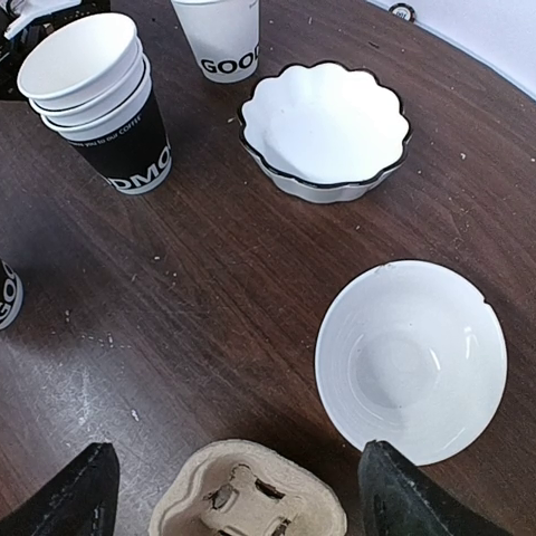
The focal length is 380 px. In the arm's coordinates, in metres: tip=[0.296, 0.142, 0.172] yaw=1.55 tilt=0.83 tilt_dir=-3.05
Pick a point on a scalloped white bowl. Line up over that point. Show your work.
Scalloped white bowl: pixel (324, 128)
Going straight down, the gripper lands at: (263, 443)
Gap right in the image ≈ 0.064 m
Gap up in the image ≈ 0.250 m
Image right, in the arm's axes = (cos(yaw), sin(yaw)) = (cos(1.55), sin(1.55)) = (0.021, 1.000)
Image up, in the arm's axes = (-sin(yaw), cos(yaw)) = (-1.000, 0.021)
Move = gap right * image right + gap up * image up = 0.064 * (0.021, 1.000) + 0.250 * (-1.000, 0.021) = (-0.249, 0.069) m
Target = tip + move = (0.296, 0.142) + (-0.249, 0.069) = (0.047, 0.211) m
Length of the move = sqrt((-0.249)^2 + 0.069^2) = 0.258 m
Lined up to begin with (within 0.02 m)? 0.258 >= 0.02, so no
